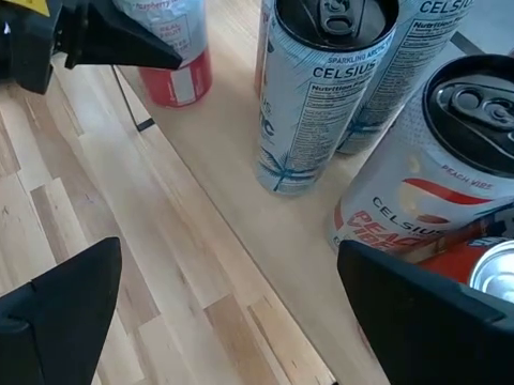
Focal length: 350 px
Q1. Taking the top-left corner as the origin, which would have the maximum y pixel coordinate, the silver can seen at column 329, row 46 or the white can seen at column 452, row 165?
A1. the white can

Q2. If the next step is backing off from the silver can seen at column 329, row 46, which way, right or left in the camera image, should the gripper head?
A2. left

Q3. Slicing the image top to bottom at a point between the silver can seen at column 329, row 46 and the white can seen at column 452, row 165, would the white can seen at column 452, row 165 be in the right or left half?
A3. right

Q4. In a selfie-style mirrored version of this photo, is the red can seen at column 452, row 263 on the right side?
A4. no

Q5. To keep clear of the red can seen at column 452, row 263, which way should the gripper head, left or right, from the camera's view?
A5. left

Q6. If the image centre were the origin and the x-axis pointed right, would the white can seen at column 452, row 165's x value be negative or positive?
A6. positive

